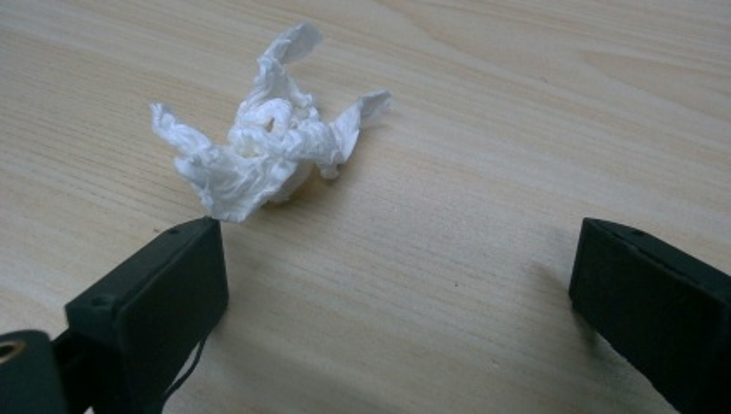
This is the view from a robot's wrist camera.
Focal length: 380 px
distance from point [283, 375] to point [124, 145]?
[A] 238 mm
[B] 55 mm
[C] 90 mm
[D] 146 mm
C
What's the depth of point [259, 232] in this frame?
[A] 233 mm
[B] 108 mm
B
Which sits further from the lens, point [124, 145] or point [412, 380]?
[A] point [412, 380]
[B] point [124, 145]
B
